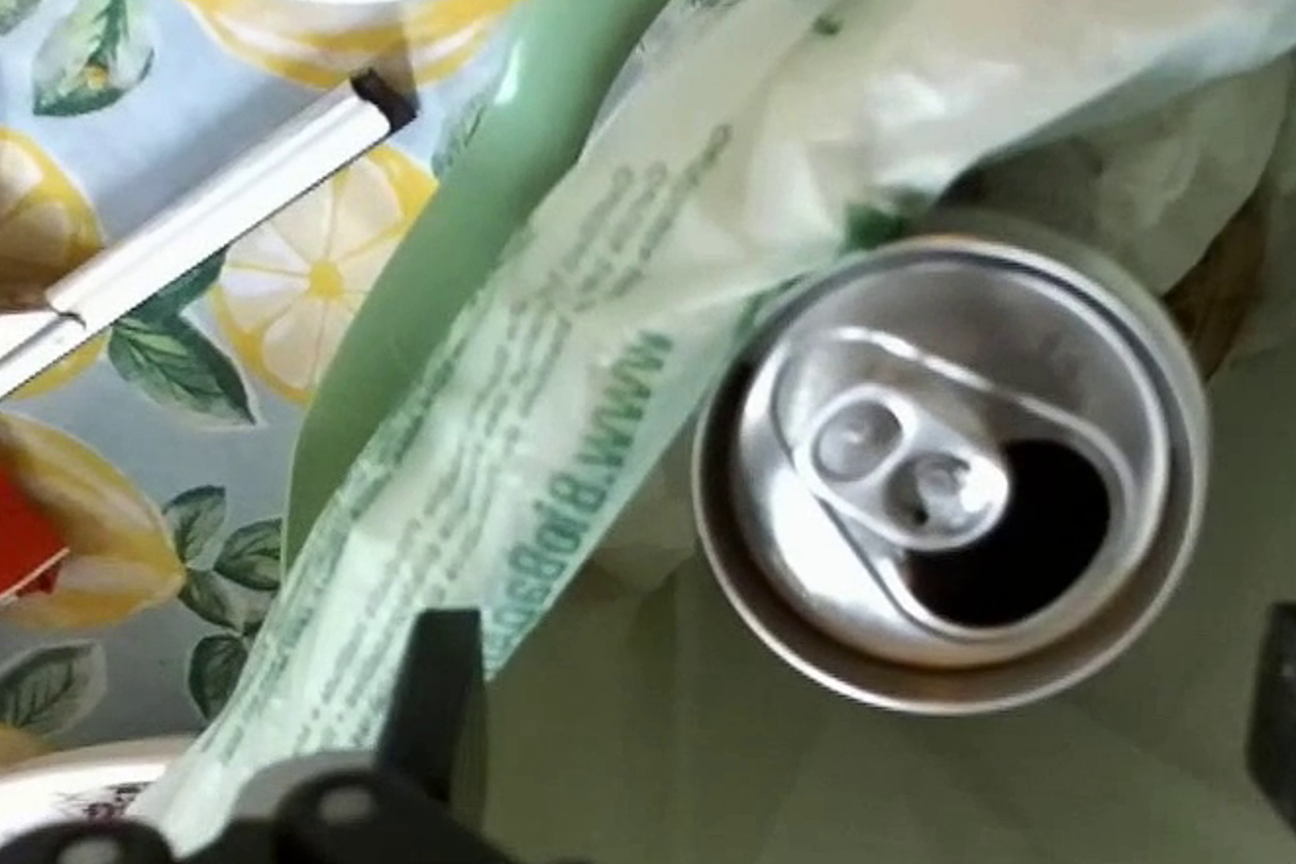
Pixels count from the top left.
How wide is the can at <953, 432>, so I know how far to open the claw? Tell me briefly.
Somewhere near 5.6 cm.
